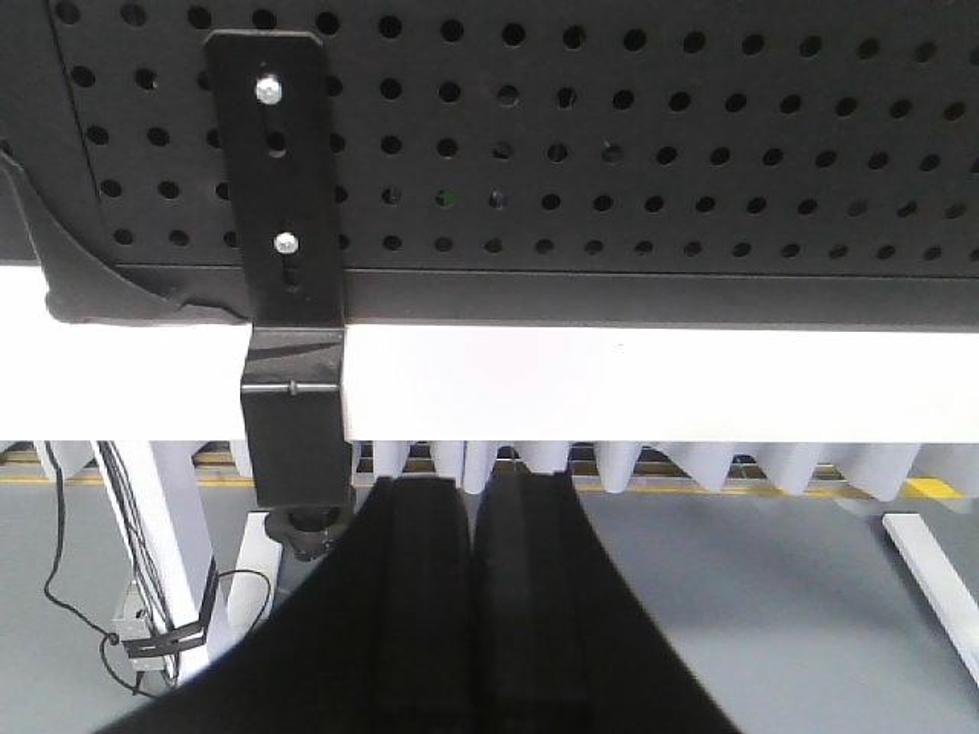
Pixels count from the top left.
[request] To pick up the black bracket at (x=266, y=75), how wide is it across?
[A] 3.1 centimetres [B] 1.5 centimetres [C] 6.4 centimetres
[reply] A
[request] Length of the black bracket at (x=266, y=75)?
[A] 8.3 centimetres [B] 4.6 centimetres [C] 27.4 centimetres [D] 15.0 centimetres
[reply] D
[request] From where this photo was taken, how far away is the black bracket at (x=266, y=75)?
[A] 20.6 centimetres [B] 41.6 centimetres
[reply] A
